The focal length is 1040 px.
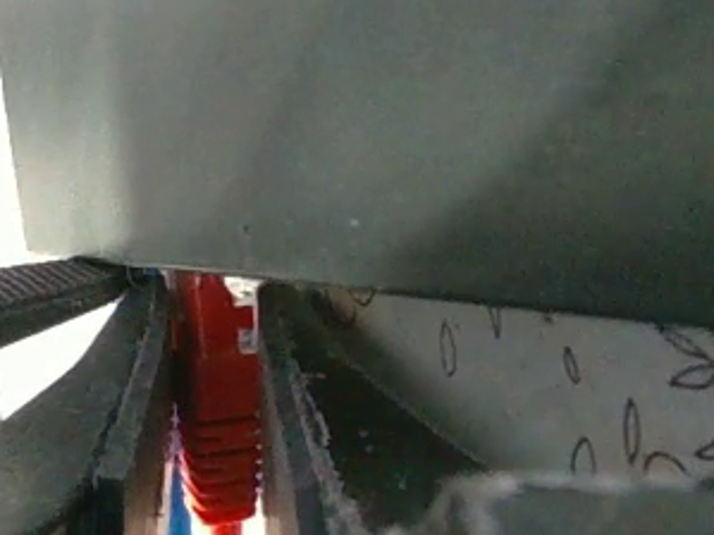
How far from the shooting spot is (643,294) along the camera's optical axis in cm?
5.7

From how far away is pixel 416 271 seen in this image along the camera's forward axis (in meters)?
0.075

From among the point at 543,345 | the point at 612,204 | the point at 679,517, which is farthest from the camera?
the point at 543,345

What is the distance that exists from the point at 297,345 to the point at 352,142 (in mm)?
37

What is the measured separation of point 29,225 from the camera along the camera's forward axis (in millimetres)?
174

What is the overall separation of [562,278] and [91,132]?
0.291 feet

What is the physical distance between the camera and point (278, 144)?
89 mm

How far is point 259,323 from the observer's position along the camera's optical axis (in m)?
0.120

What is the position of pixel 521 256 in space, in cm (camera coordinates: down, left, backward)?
(-0.1, -1.0, -6.5)

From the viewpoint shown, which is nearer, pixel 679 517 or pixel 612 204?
pixel 679 517

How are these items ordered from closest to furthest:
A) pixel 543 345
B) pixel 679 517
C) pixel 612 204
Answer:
pixel 679 517 → pixel 612 204 → pixel 543 345

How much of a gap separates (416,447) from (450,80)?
32 mm

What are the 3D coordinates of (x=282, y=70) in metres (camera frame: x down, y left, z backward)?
(-0.017, 0.006, -0.086)

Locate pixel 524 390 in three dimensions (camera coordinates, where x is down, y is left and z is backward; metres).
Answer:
(0.012, -0.016, -0.107)

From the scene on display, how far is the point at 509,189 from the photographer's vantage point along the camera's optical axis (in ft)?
0.211

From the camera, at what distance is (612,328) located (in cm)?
9.4

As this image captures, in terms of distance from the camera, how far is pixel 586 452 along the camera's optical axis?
0.101 metres

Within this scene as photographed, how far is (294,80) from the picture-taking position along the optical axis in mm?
84

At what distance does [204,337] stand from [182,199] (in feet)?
0.083

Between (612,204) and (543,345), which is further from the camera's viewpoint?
(543,345)

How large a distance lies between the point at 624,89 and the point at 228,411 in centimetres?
8.8
